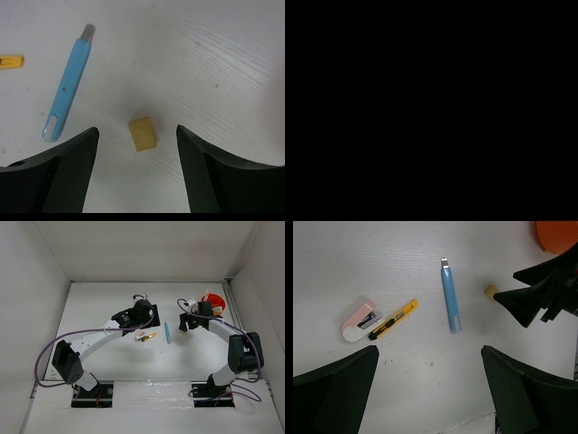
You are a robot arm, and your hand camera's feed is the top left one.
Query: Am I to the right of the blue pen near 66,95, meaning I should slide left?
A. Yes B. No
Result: A
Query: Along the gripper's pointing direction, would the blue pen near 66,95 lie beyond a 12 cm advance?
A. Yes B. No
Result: B
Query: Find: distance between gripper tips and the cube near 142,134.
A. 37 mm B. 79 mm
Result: A
